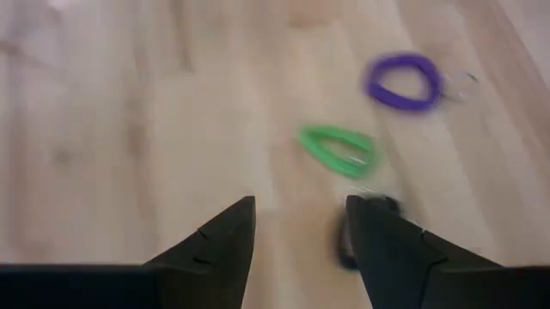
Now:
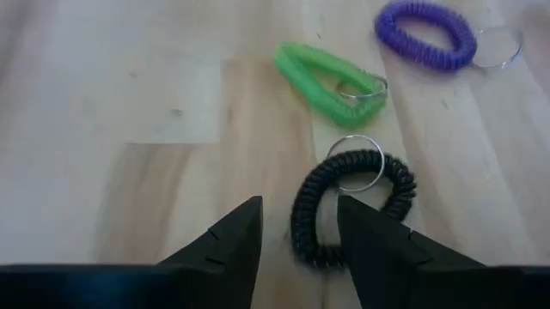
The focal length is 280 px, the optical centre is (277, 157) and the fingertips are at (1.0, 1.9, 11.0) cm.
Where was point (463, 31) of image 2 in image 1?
[433, 72]
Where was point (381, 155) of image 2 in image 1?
[385, 201]
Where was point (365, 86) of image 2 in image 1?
[365, 147]
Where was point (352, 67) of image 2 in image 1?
[352, 134]
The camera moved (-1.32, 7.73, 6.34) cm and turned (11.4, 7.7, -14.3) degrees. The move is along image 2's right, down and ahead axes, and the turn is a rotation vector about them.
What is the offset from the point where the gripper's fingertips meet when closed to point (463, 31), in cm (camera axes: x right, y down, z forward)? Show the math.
Same point in image 1: (433, 72)
Lens distortion: small
Without the rotation = (433, 72) rotated by (-11.4, -7.7, 14.3) degrees = (392, 166)
Parallax in y = 166 − 31 = 135 px
Pixels from centre = 166 − 157 = 9 px
Depth = (focal length × move down − pixels from centre × move ahead) ÷ parallax = (280 × 7.73 − 9 × 6.34) ÷ 135 = (2164.4 − 57.06) ÷ 135 = 2107.34 ÷ 135 = 15.6 cm
Right of the camera ≈ 10.6 cm
Down from the camera ≈ -7.2 cm
Offset = (right, down, depth) − fingertips = (10.6, -7.2, 15.6) − (1.0, 1.9, 11.0) = (9.6, -9.1, 4.6) cm
Is that point where the fingertips would close? no
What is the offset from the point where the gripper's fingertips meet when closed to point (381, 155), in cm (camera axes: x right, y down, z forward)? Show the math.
Same point in image 1: (385, 201)
Lens distortion: small
Without the rotation = (385, 201) rotated by (-11.4, -7.7, 14.3) degrees = (328, 279)
Parallax in y = 279 − 155 = 124 px
Pixels from centre = 279 − 157 = 122 px
Depth = (focal length × move down − pixels from centre × move ahead) ÷ parallax = (280 × 7.73 − 122 × 6.34) ÷ 124 = (2164.4 − 773.48) ÷ 124 = 1390.92 ÷ 124 = 11.2 cm
Right of the camera = (x − centre x) × depth ÷ focal length = (381 − 277) × 11.2 ÷ 280 = 4.2 cm
Down from the camera = (y − centre y) × depth ÷ focal length = (155 − 157) × 11.2 ÷ 280 = -0.1 cm
Offset = (right, down, depth) − fingertips = (4.2, -0.1, 11.2) − (1.0, 1.9, 11.0) = (3.2, -2.0, 0.2) cm
Is that point where the fingertips would close? maybe
